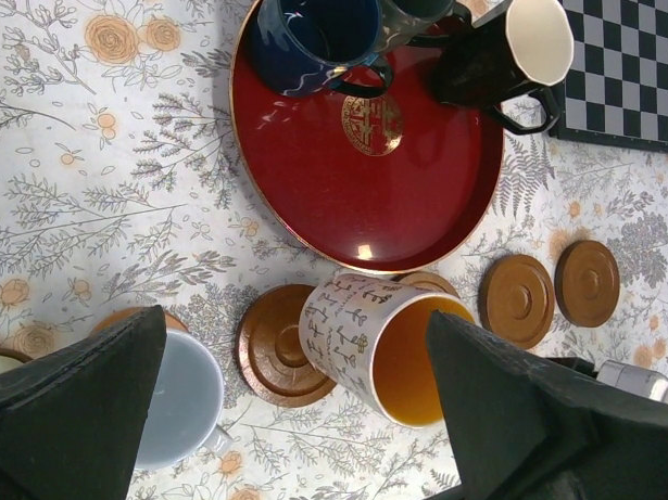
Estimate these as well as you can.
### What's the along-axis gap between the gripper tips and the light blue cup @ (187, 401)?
about 44mm

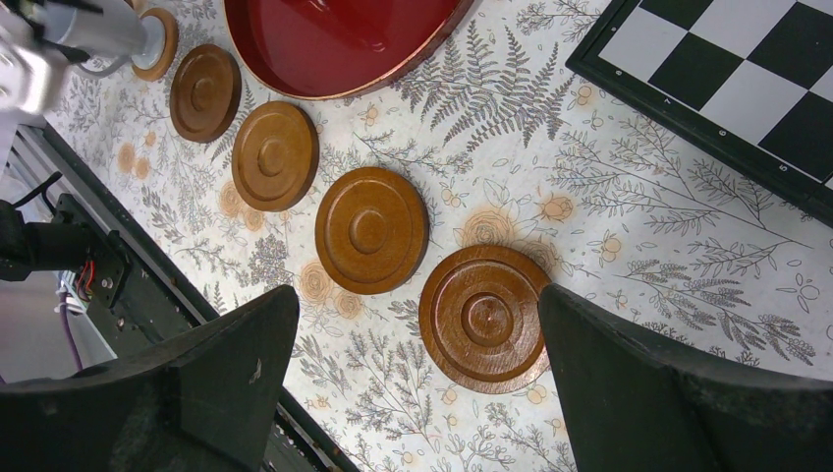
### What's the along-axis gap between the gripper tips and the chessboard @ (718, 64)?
about 154mm

